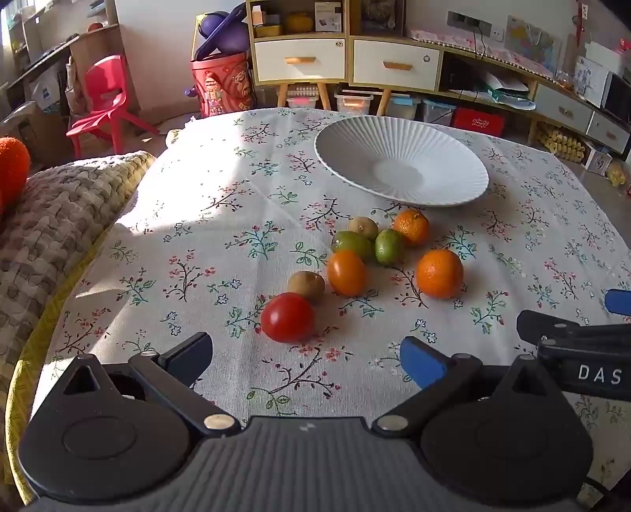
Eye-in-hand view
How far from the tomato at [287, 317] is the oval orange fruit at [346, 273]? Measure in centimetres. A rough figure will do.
The Euclidean distance from the oval orange fruit at [346, 273] to the tomato at [287, 317] measures 6 cm.
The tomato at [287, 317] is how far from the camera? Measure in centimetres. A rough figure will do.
The depth of the tomato at [287, 317] is 20 cm.
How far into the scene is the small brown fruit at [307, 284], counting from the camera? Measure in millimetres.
From the viewpoint of this photo, the small brown fruit at [307, 284] is 221 mm away.
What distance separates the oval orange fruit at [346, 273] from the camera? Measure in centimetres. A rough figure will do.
Along the camera's viewing axis, the oval orange fruit at [346, 273] is 22 cm out.
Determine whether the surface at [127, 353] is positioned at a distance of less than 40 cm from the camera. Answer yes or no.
yes
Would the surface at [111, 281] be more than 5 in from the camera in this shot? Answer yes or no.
yes
